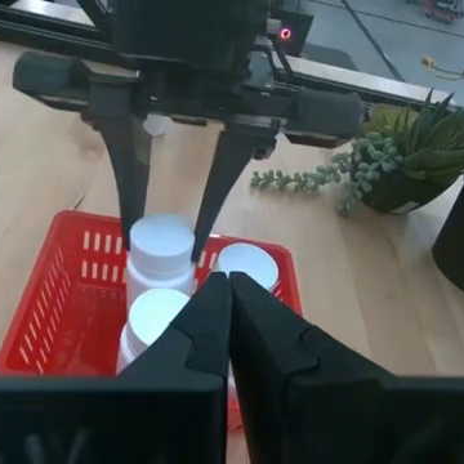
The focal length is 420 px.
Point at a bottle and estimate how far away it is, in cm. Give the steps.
Location: (157, 266)
Edges: (126, 261), (190, 261)
Size in the image = 190 - 126 = 64 px
Actual size: about 3.6 cm
Distance from the camera = focal length * actual size / size in the image = 420 * 3.6 / 64 = 23.6 cm
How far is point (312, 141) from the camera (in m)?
0.224
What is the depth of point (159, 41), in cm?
17.0
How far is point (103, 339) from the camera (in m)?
0.268
